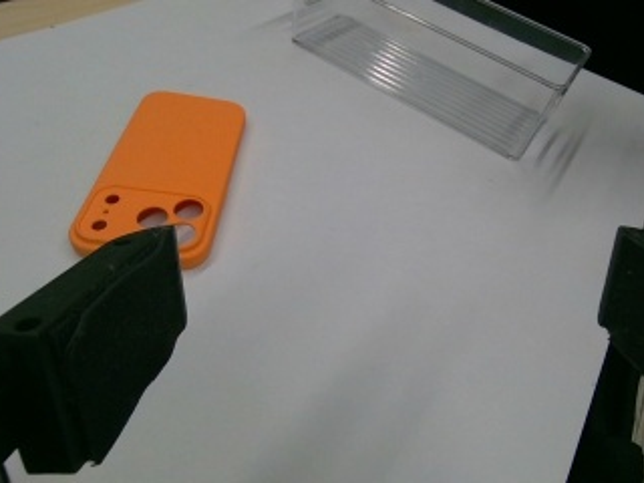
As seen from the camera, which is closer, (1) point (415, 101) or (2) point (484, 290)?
(2) point (484, 290)

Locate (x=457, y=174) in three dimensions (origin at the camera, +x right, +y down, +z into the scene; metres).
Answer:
(0.109, -0.054, 0.340)

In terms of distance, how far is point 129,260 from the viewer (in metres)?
0.078

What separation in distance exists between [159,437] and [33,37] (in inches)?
13.91

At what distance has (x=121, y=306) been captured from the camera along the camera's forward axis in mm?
73

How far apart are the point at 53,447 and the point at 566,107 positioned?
0.500m

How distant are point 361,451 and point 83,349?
0.549 feet

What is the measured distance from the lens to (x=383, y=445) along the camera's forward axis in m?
0.203

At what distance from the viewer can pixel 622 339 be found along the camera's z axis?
0.255 ft

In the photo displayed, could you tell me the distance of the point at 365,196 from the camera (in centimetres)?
30.9

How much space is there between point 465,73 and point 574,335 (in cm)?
30.2

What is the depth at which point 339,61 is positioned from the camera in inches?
16.52

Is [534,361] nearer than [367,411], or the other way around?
[367,411]

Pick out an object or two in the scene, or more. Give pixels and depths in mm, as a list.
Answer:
- phone case (162, 176): 280 mm

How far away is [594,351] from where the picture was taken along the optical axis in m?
0.250

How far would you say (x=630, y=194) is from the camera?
0.354 meters

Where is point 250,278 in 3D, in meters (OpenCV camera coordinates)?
(-0.040, 0.021, 0.254)

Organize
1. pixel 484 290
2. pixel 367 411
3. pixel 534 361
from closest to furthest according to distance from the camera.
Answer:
pixel 367 411 → pixel 534 361 → pixel 484 290
